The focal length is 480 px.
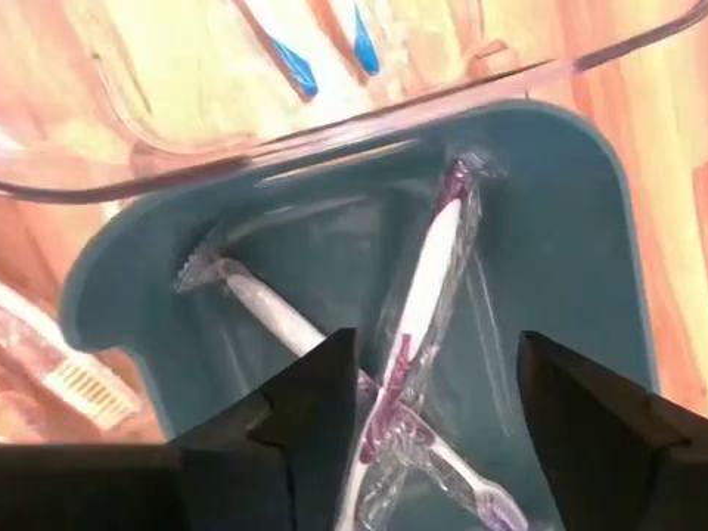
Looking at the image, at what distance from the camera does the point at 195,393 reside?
0.527 ft

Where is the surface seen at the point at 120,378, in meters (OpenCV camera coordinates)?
(-0.085, 0.041, 0.183)

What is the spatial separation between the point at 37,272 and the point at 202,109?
0.08 metres

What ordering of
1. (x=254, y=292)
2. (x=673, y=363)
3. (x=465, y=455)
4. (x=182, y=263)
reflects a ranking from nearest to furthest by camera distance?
(x=182, y=263)
(x=254, y=292)
(x=465, y=455)
(x=673, y=363)

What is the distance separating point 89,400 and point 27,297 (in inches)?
1.66

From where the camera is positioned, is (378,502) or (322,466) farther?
(378,502)

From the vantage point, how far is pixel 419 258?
178 mm

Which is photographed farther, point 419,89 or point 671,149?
point 671,149

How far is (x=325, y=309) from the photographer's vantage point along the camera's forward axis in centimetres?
19.4

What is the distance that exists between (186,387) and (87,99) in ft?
0.34

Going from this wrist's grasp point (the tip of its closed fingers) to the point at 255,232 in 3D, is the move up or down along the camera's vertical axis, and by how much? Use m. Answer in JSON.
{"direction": "up", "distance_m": 0.032}

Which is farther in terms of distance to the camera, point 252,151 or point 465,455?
point 465,455

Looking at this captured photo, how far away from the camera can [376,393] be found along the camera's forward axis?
0.621 feet

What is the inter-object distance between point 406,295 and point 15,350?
14.1 centimetres

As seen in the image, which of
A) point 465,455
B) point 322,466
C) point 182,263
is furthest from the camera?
point 465,455

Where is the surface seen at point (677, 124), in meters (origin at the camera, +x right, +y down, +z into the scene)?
(0.155, -0.068, 0.216)

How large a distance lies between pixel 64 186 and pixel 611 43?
22.8cm

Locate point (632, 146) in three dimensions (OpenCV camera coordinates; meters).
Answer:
(0.130, -0.056, 0.213)

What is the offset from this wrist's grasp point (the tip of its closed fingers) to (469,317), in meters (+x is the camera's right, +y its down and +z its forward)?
(0.029, 0.003, 0.090)

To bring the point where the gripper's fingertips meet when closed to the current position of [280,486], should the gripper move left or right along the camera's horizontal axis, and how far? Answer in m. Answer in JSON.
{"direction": "left", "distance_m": 0.028}

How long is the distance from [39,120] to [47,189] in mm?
23

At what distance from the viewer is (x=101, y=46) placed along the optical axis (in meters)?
0.17

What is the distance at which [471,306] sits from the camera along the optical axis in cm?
19.6

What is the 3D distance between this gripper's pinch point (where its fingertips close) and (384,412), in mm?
87

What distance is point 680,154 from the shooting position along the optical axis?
219 mm

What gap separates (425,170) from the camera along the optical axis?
0.19m

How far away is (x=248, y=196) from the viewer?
0.18 metres
